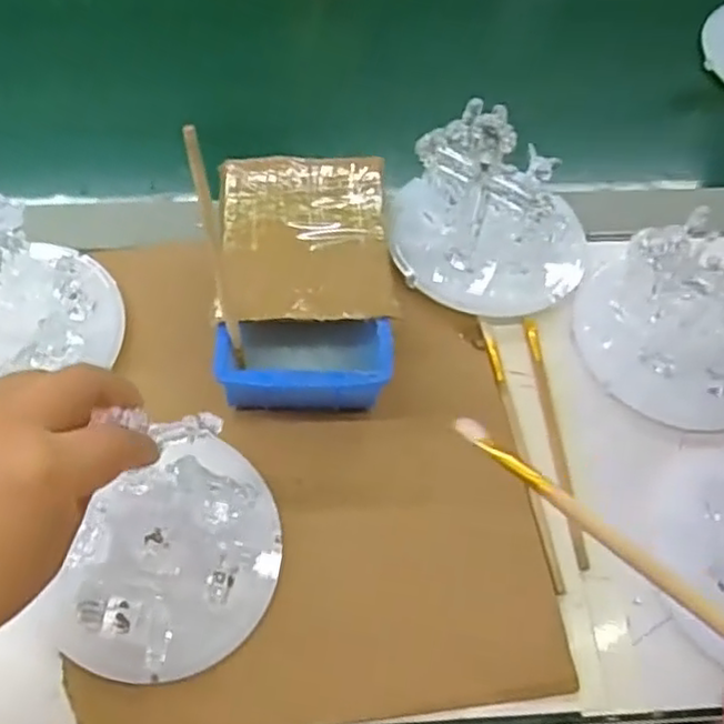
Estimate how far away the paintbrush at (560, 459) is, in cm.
44.6
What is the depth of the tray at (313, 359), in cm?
42.8
